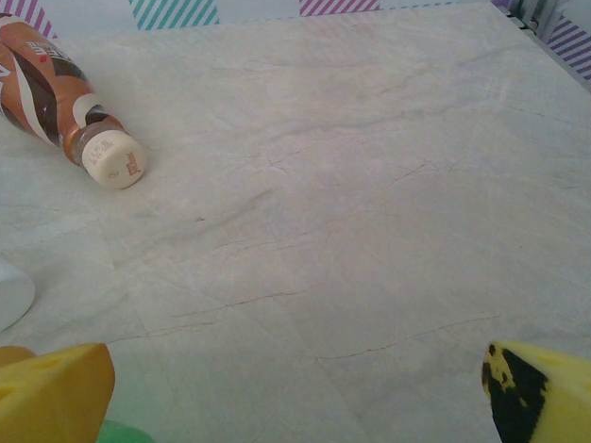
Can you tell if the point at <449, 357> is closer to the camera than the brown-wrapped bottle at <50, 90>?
Yes
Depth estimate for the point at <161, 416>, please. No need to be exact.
14 cm
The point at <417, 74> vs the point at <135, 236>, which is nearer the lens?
The point at <135, 236>
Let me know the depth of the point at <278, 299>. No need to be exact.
18 cm
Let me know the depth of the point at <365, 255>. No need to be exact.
19 cm
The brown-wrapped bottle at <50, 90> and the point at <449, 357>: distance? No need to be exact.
26 cm
